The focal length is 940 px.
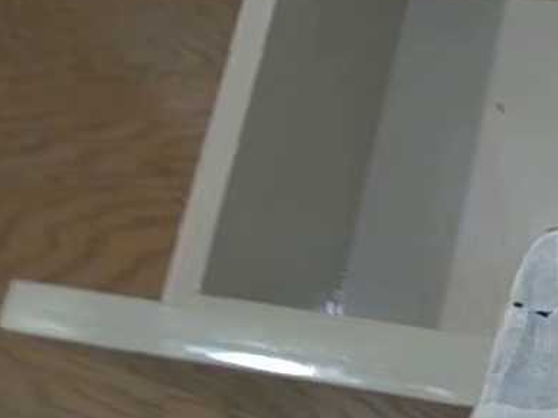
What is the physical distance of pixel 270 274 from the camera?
18.73 inches

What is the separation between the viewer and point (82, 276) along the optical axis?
1.087 m

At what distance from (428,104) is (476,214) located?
0.078 meters

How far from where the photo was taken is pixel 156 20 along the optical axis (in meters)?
1.190

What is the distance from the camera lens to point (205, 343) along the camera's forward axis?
1.160 ft

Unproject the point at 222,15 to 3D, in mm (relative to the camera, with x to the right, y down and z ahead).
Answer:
(-56, -222, 1154)

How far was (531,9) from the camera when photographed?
56.7cm

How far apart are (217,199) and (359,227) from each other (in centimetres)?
15.0

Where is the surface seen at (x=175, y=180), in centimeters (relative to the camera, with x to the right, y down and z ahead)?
(-10.6, -2.9, 108.8)

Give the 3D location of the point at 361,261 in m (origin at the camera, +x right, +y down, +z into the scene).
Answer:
(0.049, 0.030, 0.552)

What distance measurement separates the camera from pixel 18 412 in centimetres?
107.3

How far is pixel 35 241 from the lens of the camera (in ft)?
3.737

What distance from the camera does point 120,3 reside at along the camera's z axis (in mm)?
1219

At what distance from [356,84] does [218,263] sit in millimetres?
163

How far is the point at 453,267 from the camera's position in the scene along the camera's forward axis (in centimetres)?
52.9
